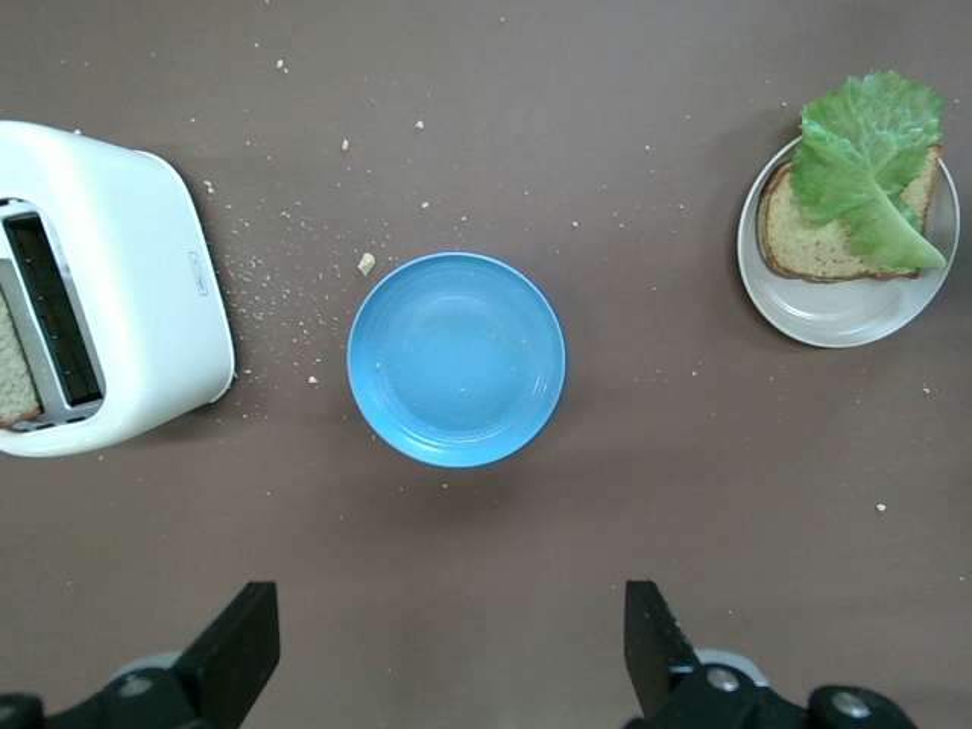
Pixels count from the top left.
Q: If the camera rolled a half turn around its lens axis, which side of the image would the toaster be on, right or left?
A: right
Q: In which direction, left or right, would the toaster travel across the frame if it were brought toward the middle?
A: right
